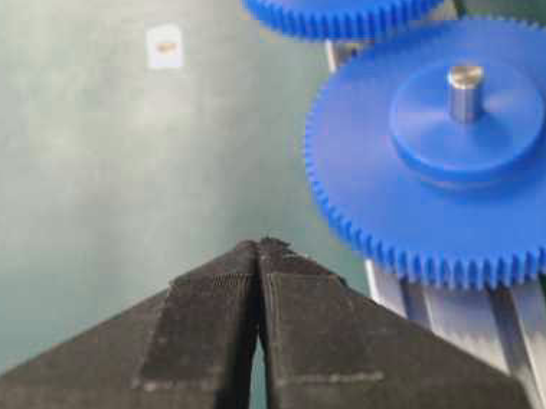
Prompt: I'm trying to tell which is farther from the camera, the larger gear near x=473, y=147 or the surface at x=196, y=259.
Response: The surface at x=196, y=259.

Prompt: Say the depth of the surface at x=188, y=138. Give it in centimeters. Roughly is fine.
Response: About 43 cm.

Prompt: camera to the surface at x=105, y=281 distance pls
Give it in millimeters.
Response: About 390 mm.

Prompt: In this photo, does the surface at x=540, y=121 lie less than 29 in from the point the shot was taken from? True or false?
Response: True.

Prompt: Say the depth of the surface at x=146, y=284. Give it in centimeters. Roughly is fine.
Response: About 39 cm.

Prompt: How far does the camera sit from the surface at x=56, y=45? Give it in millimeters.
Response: About 484 mm.

